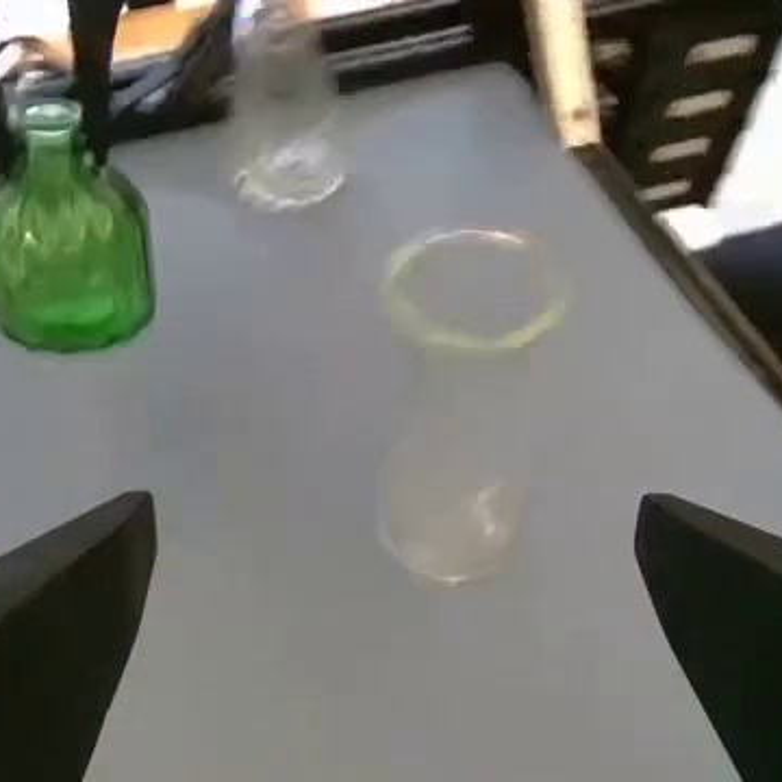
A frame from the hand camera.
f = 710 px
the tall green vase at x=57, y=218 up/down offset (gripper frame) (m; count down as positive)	-0.032
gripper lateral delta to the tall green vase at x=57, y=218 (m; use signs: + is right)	-0.102
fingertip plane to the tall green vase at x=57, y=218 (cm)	14.7
